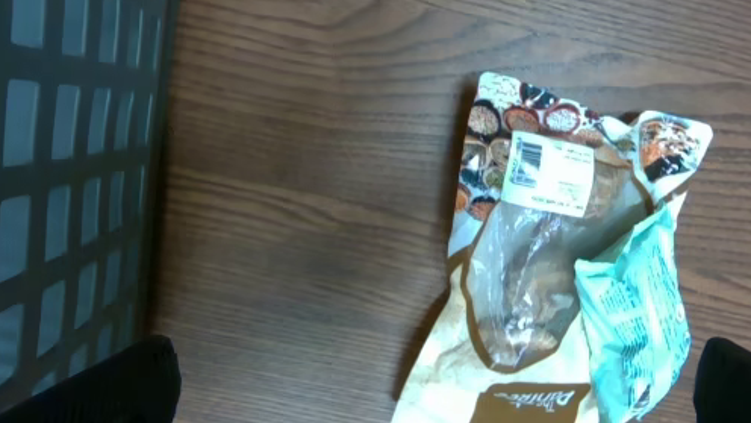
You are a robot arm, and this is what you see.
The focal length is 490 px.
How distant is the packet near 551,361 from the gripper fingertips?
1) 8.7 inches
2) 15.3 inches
1
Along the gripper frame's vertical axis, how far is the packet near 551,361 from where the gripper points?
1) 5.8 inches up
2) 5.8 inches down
2
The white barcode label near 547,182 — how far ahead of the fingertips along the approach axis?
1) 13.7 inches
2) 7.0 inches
2
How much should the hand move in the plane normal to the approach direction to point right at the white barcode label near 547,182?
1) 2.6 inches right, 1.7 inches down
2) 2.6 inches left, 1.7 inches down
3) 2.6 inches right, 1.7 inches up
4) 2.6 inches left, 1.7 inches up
1
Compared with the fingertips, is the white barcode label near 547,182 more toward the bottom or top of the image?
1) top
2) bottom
1
